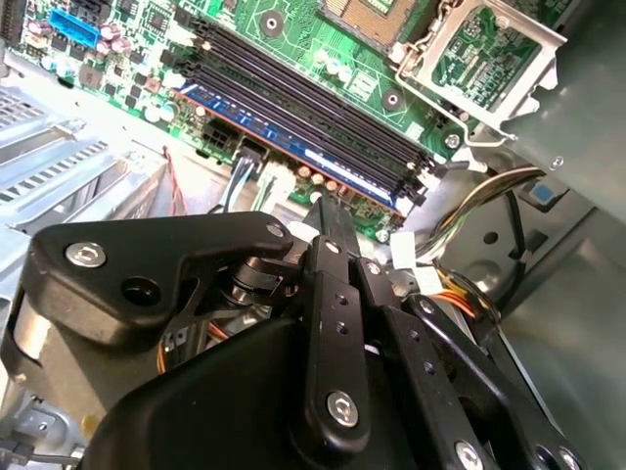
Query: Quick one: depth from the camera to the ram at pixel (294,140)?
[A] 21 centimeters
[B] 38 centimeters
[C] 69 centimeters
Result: A
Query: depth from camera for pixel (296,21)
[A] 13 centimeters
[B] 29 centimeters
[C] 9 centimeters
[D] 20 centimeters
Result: D
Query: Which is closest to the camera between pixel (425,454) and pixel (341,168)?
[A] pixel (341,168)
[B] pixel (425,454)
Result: B
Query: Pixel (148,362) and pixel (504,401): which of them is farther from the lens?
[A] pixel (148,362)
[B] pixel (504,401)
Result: B
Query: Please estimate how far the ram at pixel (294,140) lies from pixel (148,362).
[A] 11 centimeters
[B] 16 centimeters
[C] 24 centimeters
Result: B
